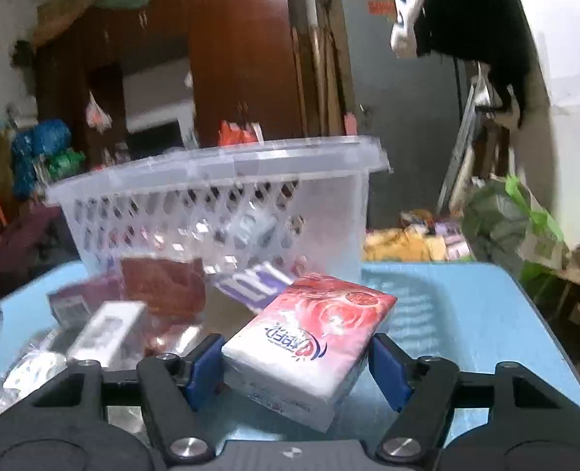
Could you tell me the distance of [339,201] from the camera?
0.223 metres

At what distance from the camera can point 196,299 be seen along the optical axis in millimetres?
237

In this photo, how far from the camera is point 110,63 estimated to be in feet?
8.351

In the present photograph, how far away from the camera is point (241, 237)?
235mm

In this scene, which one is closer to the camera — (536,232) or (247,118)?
(536,232)

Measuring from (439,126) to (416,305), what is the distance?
2426 millimetres

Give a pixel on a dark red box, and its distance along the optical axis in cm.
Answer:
(162,290), 23.6 cm

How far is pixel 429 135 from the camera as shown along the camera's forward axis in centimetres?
237.3

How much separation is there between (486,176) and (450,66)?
1281 mm

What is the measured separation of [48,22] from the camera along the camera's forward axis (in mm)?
2544

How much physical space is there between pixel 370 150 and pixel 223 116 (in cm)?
238.1

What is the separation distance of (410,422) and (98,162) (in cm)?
340.1

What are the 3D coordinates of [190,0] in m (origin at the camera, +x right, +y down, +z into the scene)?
(-0.735, -1.738, 2.193)

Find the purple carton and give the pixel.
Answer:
(254,288)

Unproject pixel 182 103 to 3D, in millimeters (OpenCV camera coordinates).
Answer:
(-946, -1176, 2965)

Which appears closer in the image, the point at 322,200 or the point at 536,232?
the point at 322,200

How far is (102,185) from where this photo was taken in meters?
0.239

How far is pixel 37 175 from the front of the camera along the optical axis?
2.579 meters

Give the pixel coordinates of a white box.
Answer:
[108,334]

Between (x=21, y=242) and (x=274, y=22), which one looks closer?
(x=21, y=242)
